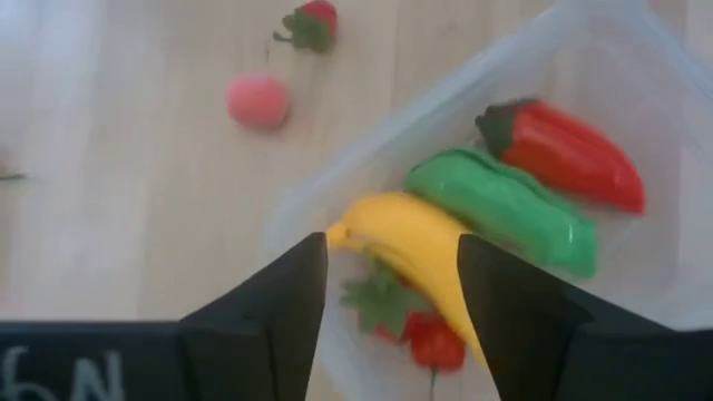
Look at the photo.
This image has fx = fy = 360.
Q1. How long is the red pepper seen at x=568, y=162, measured along its longest visible side? [centimeters]
A1. 7.7 centimeters.

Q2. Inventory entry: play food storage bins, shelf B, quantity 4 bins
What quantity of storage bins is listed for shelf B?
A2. 4 bins

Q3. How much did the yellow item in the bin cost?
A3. The photo can't tell me that.

Q4. gripper aperture needed for the red pepper seen at x=568, y=162? [centimeters]
A4. 3.0 centimeters.

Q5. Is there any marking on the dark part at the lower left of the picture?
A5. Yes, it has pale lettering on it, only partly in view.

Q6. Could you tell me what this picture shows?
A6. A dark two-fingered gripper hovers over a pale, translucent bin holding what look like toy fruits and vegetables, with a few more items lying on a light wooden surface beside it.

